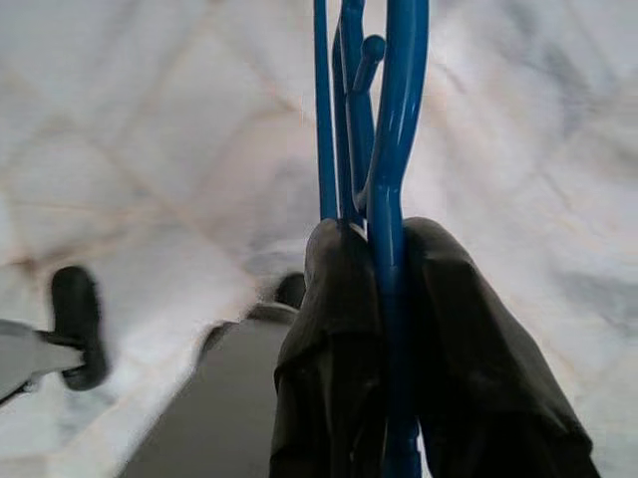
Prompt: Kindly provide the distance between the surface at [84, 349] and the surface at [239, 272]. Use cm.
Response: 24.8 centimetres

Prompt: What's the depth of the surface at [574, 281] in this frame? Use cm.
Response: 68.0 centimetres

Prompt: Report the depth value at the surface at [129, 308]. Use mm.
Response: 634 millimetres

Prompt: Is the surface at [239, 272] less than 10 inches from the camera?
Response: No

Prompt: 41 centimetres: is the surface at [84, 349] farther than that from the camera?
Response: Yes

